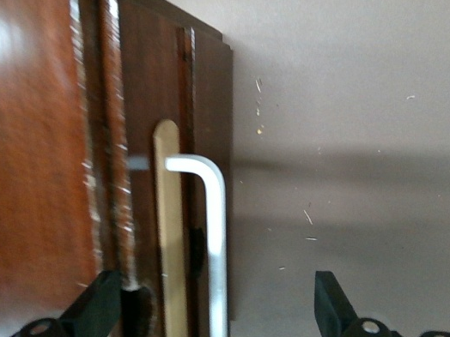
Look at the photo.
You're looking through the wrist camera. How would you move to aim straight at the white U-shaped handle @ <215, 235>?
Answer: 0.3cm to the left and 1.2cm up
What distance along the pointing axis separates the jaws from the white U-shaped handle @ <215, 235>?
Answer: 2.9cm
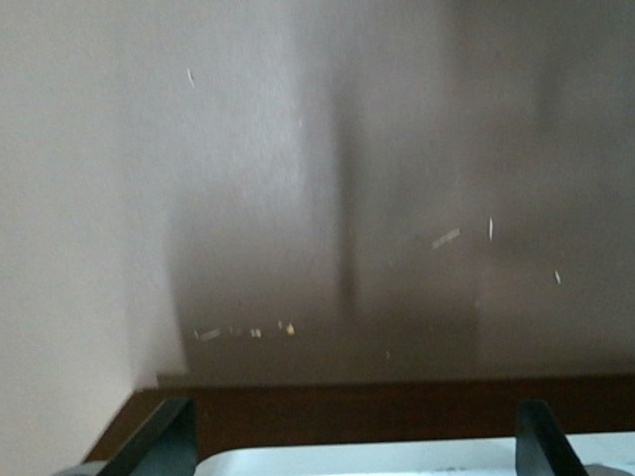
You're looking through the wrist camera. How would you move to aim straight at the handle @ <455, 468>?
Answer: 3.0cm to the right and 1.3cm down
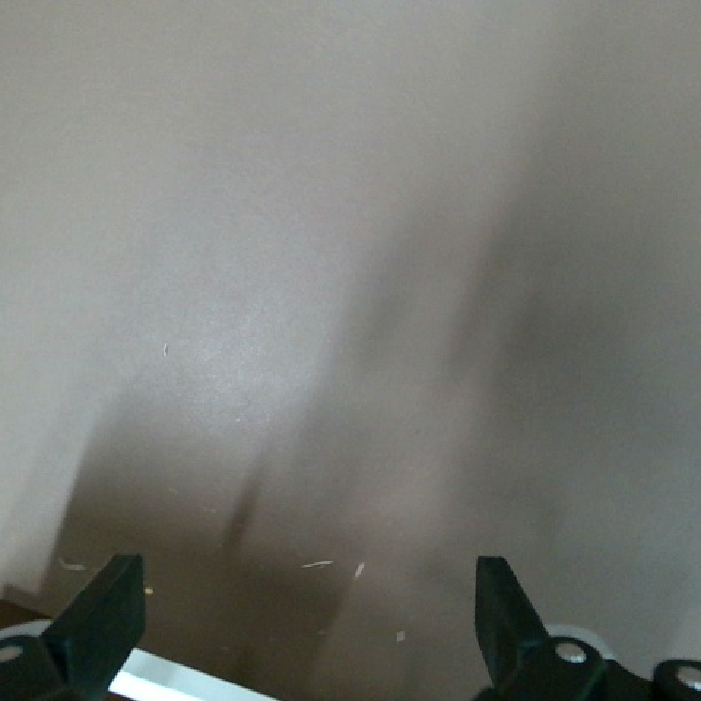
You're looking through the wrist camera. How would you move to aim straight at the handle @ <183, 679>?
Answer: 8.2cm to the left and 13.4cm down
